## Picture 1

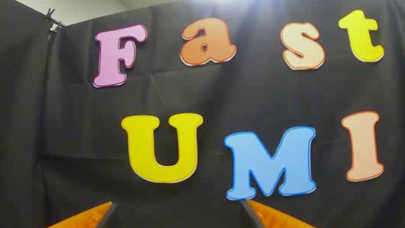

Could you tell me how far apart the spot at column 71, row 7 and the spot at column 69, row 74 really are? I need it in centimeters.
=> About 157.1 cm
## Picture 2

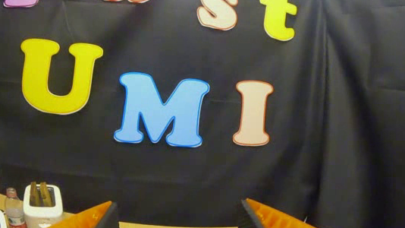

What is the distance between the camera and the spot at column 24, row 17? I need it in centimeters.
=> About 67.7 cm
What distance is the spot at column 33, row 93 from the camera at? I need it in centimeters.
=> About 72.7 cm
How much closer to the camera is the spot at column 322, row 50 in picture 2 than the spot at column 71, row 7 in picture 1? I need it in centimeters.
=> 94.3 cm
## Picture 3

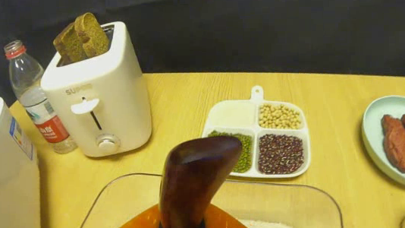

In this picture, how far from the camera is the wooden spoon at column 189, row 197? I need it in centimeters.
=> About 8.5 cm
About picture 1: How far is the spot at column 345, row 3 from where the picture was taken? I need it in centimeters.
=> About 91.9 cm
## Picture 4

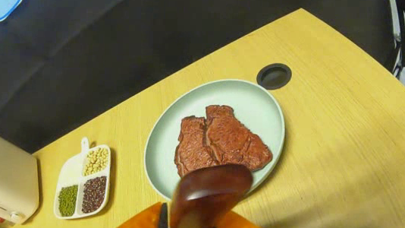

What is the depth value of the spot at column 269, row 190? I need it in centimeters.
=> About 25.1 cm
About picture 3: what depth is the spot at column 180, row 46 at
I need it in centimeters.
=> About 55.6 cm
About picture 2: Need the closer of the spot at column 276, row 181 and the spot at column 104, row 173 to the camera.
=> The spot at column 104, row 173
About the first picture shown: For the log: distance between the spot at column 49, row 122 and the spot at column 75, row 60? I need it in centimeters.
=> About 35.5 cm
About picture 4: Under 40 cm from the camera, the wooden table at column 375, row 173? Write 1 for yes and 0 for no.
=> 1
